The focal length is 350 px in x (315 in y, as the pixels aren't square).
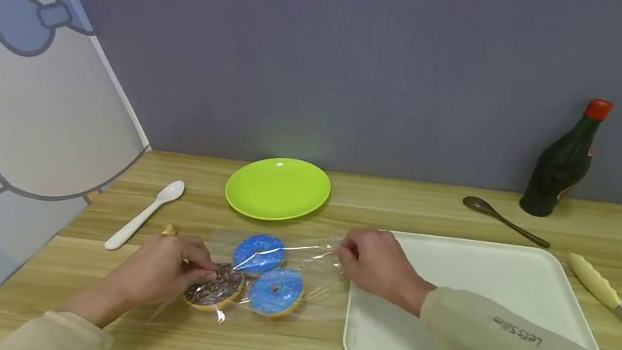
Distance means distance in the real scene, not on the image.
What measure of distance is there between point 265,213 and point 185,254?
175mm

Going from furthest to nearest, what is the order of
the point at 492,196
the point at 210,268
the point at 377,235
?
1. the point at 492,196
2. the point at 210,268
3. the point at 377,235

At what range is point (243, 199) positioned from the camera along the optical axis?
1.920ft

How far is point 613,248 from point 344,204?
445mm

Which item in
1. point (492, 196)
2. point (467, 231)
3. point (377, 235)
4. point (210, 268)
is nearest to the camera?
point (377, 235)

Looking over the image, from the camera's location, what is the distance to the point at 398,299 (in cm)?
35.9

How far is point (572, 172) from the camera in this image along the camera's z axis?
0.502 m

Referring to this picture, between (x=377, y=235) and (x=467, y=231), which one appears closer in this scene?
(x=377, y=235)

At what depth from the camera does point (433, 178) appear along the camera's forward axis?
0.636 meters

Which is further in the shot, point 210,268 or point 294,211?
point 294,211

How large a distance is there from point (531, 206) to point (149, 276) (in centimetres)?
58.6

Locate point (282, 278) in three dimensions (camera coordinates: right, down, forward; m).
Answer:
(-0.035, 0.142, 0.439)

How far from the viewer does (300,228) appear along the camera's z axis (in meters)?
0.556

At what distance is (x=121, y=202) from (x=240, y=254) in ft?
0.799

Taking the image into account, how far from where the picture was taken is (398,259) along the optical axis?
0.393 meters

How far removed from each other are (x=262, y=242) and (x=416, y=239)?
0.236 metres

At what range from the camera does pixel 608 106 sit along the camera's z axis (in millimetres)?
441

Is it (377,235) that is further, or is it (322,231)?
(322,231)

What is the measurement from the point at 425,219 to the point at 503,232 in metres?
0.129

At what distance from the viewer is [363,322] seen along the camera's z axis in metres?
0.418

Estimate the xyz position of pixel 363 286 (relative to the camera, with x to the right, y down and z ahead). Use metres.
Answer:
(0.060, 0.142, 0.394)

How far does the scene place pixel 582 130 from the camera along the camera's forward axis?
46.9cm

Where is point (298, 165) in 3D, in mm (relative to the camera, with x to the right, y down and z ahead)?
(-20, -16, 610)
